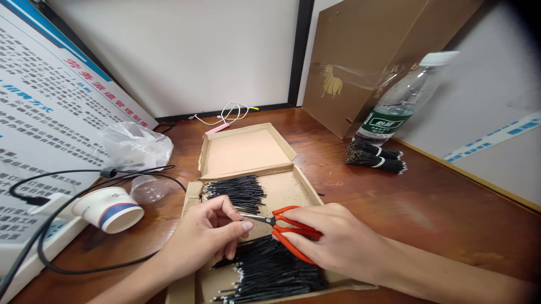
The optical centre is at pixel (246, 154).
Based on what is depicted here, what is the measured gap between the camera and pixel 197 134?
1.675 feet

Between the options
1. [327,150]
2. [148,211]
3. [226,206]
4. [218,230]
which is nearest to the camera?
[218,230]

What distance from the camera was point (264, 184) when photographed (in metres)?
0.282

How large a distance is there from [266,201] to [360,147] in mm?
261

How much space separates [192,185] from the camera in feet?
0.898

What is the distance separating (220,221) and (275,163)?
176mm

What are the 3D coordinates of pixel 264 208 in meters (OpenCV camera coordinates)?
(0.032, 0.128, 0.241)

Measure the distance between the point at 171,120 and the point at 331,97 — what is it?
649mm

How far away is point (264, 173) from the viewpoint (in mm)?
297

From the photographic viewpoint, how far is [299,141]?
0.397 meters

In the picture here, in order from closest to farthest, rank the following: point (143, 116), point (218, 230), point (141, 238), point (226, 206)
1. point (218, 230)
2. point (226, 206)
3. point (141, 238)
4. point (143, 116)

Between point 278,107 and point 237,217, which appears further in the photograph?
point 278,107

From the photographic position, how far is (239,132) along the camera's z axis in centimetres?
44.4

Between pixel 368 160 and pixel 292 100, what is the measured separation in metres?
0.454

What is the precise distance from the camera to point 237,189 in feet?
0.866

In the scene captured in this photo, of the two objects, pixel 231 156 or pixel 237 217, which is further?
pixel 231 156

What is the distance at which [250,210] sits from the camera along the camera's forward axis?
0.781ft

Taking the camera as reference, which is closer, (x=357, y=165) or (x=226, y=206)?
(x=226, y=206)

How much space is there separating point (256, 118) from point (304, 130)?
20.7 centimetres

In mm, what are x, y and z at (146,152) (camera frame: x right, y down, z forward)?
(-237, -5, 321)

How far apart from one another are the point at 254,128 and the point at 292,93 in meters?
0.301

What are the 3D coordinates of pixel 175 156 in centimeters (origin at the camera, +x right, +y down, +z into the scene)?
(-21.2, 1.1, 40.3)

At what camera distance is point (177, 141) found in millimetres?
475
